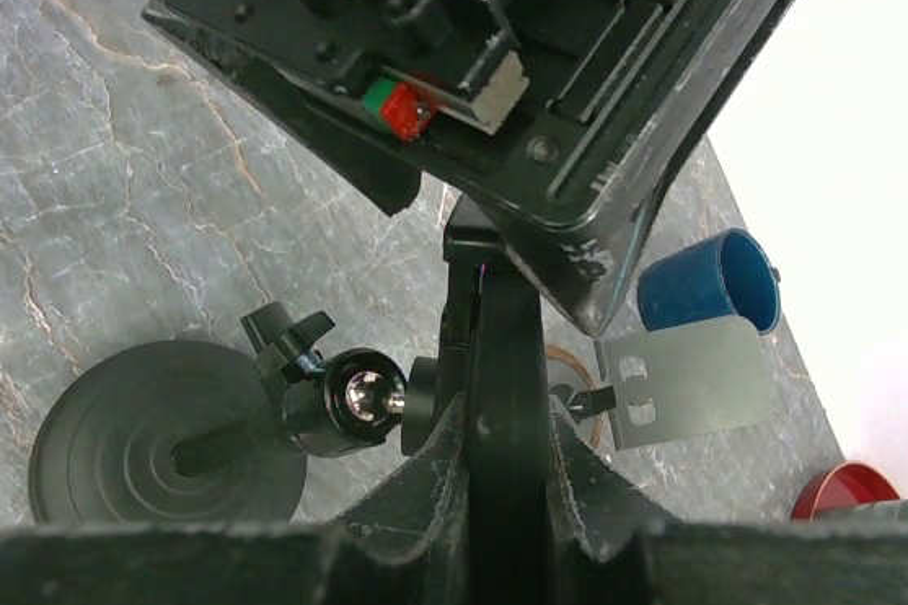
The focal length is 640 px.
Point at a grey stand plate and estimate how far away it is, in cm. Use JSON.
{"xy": [693, 380], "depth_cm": 38.6}
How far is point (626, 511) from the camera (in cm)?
8.0
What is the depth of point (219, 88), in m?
0.353
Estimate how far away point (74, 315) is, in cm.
28.1
